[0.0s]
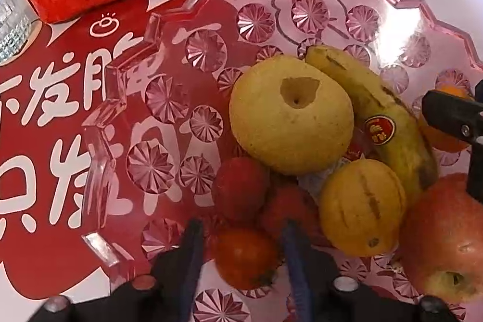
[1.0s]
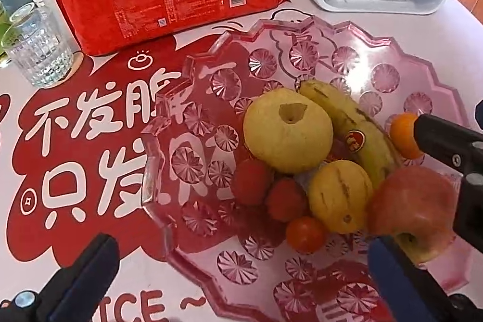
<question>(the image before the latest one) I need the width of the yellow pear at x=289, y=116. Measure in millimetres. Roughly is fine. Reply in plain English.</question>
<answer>About 70 millimeters across.</answer>
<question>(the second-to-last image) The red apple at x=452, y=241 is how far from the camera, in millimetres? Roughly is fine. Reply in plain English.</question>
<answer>98 millimeters.</answer>
